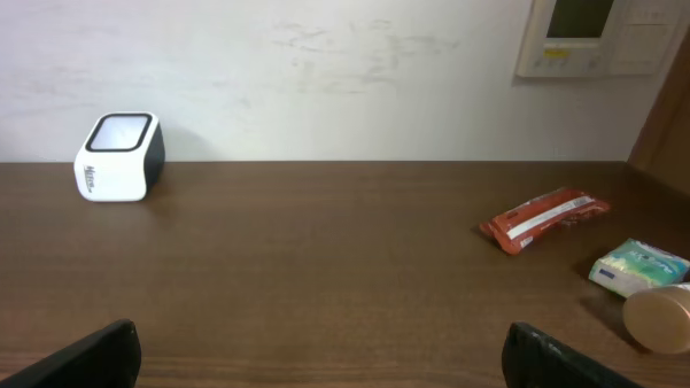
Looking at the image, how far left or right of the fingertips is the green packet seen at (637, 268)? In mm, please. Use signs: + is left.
-292
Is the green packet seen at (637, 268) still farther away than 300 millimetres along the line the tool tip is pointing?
no
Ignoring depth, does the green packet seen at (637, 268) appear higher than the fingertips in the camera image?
yes
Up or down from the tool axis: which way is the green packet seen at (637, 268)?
down
